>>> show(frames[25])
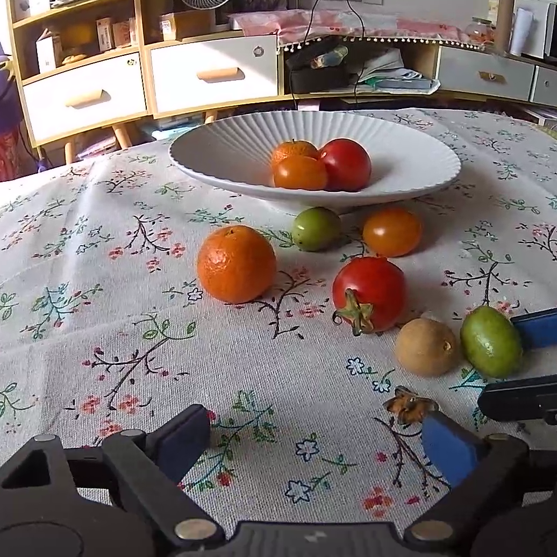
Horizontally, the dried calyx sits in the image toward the right.
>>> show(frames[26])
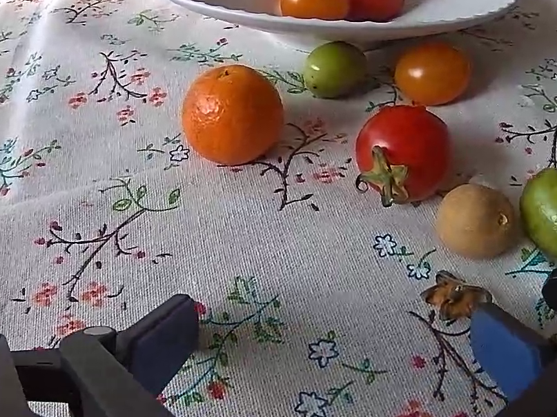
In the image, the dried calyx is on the right.
